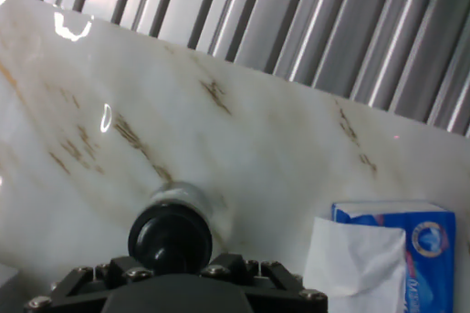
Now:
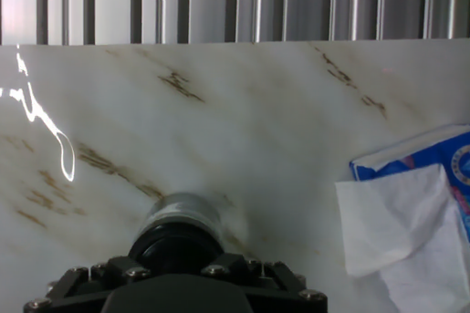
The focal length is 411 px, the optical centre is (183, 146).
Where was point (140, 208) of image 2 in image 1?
[150, 183]
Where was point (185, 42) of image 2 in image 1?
[231, 60]
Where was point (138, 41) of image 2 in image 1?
[193, 46]
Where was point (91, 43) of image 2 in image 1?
[155, 36]
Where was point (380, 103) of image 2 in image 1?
[373, 164]
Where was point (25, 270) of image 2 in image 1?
[39, 202]
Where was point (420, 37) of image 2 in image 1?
[425, 120]
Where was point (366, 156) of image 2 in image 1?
[347, 203]
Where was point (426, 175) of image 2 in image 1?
[389, 235]
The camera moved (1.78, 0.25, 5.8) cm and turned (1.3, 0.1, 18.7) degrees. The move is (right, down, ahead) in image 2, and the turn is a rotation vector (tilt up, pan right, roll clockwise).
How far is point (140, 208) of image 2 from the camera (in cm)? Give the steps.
Match in image 1: (150, 183)
Lens distortion: small
Without the rotation = (150, 183) rotated by (-1.3, -0.1, -18.7) degrees = (164, 201)
Parallax in x = 164 - 140 = 24 px
Pixels from centre = 164 - 183 = -19 px
Depth = (focal length * move right - pixels from centre * move ahead) / parallax = (411 * 1.78 - (-19) * 5.8) / 24 = (731.58 - (-110.2)) / 24 = 841.78 / 24 = 35.1 cm
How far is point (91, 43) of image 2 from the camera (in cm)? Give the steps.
Match in image 1: (155, 36)
Lens distortion: small
Without the rotation = (155, 36) rotated by (-1.3, -0.1, -18.7) degrees = (122, 61)
Parallax in x = 122 - 91 = 31 px
Pixels from centre = 122 - 183 = -61 px
Depth = (focal length * move right - pixels from centre * move ahead) / parallax = (411 * 1.78 - (-61) * 5.8) / 31 = (731.58 - (-353.8)) / 31 = 1085.38 / 31 = 35.0 cm
